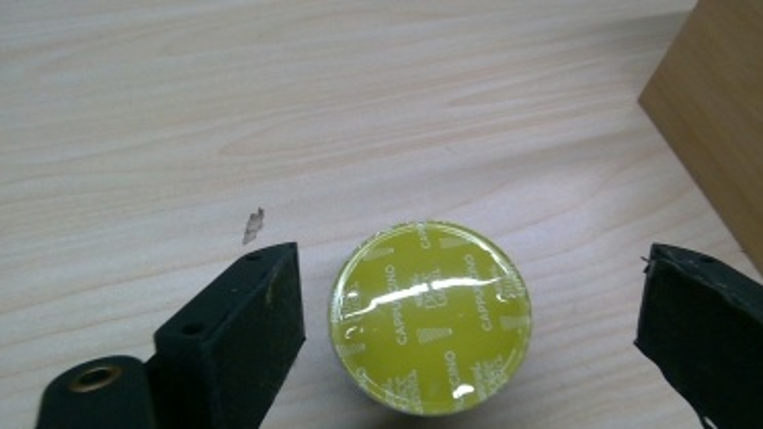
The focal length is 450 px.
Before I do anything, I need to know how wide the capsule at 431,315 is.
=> 5.1 cm
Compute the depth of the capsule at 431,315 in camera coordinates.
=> 11.4 cm
